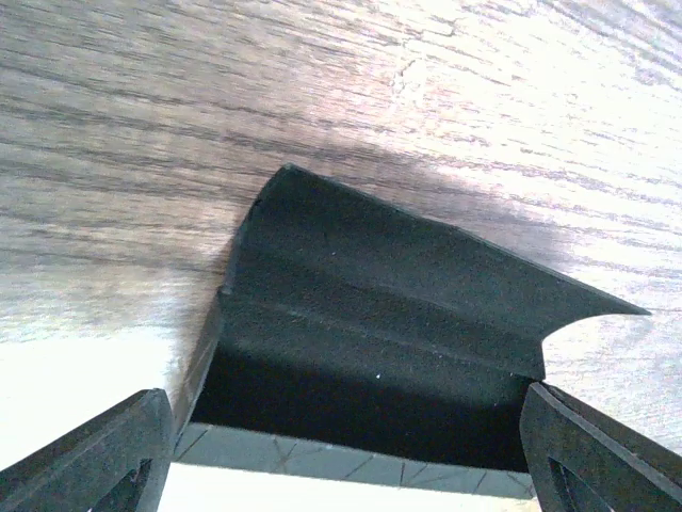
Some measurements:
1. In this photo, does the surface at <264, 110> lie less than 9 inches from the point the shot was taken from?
yes
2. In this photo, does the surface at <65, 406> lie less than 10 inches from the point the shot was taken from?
yes
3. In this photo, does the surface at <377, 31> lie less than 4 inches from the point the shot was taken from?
no
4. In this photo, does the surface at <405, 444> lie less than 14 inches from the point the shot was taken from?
yes
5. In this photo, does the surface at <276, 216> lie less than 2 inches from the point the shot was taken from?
no
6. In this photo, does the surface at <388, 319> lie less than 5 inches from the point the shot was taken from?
no
